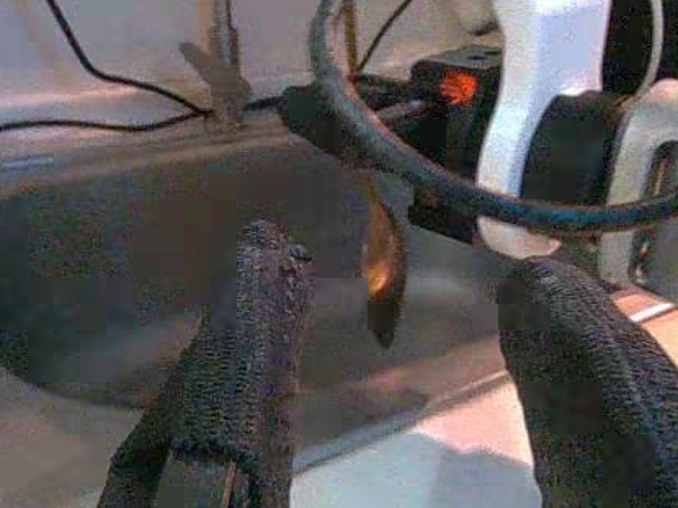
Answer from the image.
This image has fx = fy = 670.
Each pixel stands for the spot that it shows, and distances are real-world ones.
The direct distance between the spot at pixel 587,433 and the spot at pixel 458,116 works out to 15.1 cm.
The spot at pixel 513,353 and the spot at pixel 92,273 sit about 47.7 cm from each other.
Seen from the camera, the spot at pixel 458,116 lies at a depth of 20.8 cm.
